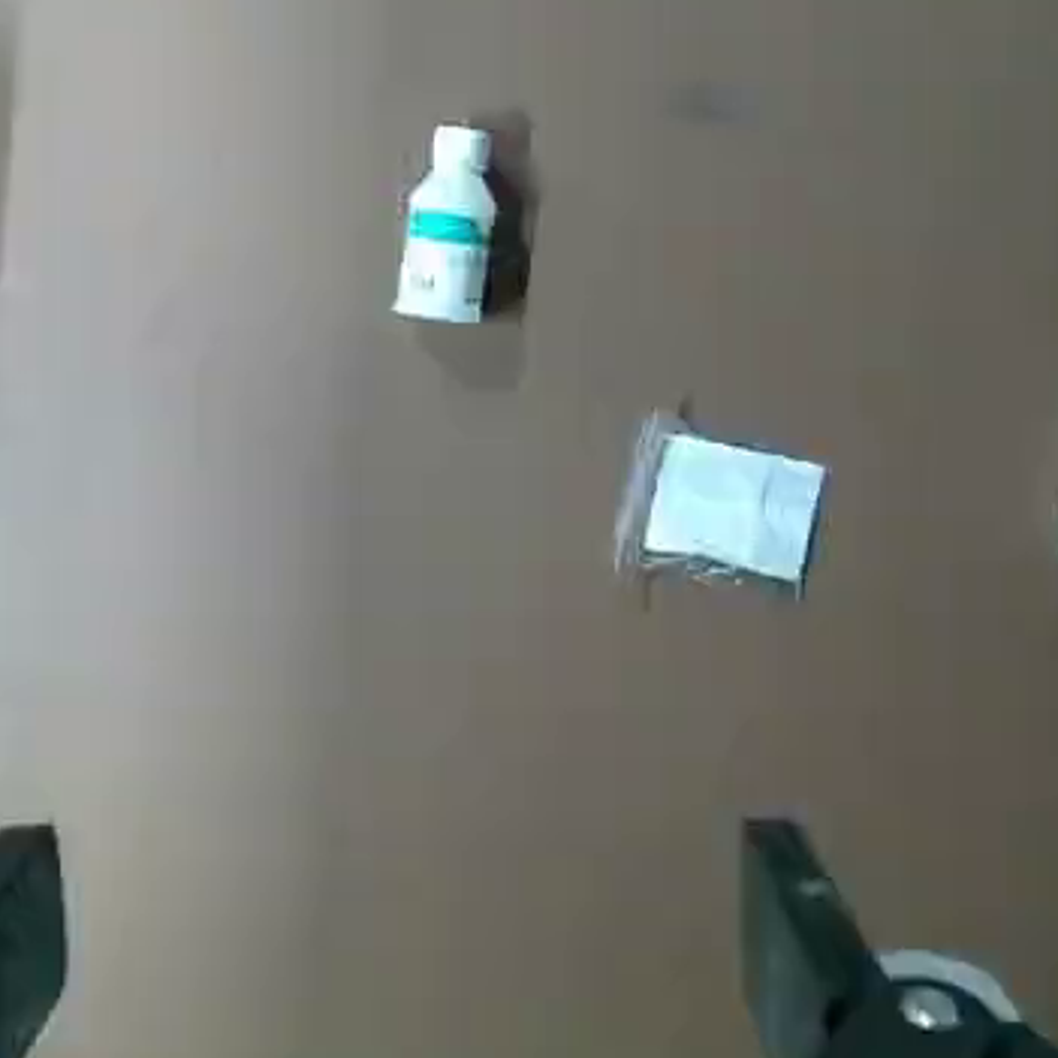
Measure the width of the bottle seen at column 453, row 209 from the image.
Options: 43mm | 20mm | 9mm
43mm
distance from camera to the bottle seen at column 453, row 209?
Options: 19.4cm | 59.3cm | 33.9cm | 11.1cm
59.3cm
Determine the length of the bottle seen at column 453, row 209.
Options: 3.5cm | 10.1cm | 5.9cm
10.1cm
